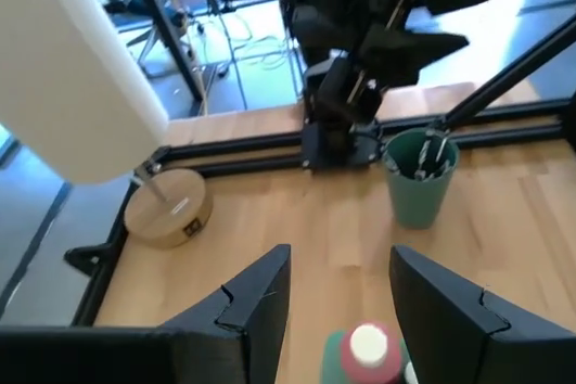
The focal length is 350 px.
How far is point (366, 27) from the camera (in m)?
0.311
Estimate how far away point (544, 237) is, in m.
0.450
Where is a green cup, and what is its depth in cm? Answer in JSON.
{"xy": [421, 186], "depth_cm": 39.9}
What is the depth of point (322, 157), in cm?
57.5
